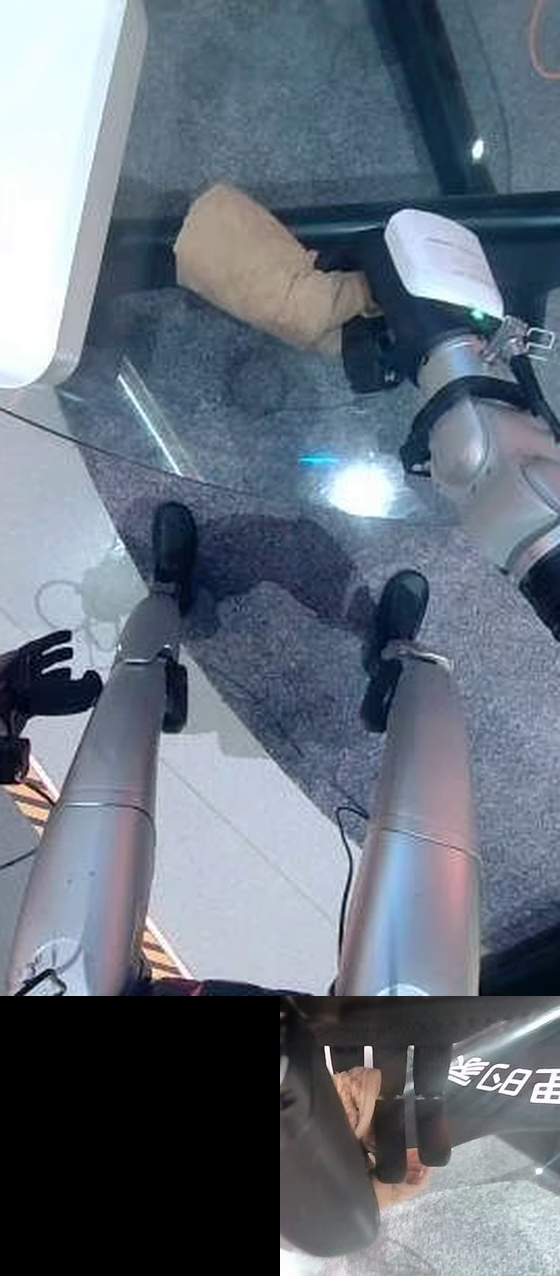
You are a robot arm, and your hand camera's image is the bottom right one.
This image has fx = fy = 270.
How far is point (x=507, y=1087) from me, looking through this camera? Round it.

About 19 cm.

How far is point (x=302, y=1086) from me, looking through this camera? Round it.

About 6 cm.

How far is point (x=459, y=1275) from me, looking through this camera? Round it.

About 44 cm.

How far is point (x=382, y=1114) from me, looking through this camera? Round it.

About 10 cm.

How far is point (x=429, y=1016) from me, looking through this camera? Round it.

About 6 cm.

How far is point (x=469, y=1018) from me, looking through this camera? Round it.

About 6 cm.

